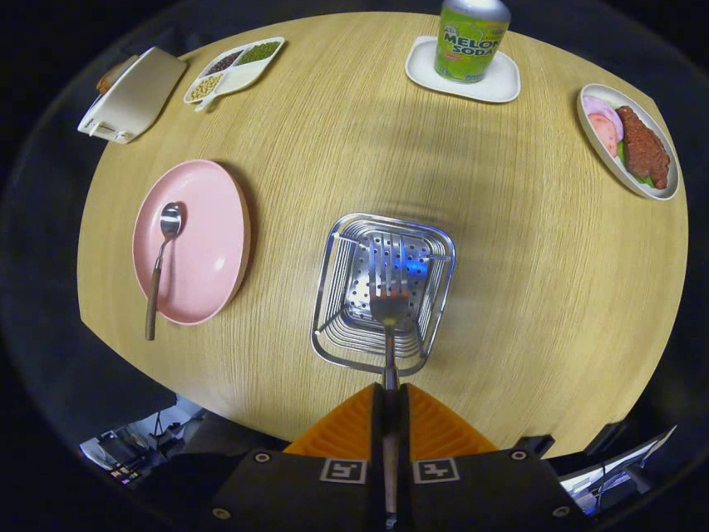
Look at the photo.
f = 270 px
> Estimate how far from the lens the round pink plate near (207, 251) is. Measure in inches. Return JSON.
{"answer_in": 11.2}
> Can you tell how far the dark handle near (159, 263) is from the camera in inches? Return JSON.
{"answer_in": 11.5}
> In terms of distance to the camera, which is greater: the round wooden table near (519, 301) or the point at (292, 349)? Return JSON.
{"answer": "point at (292, 349)"}
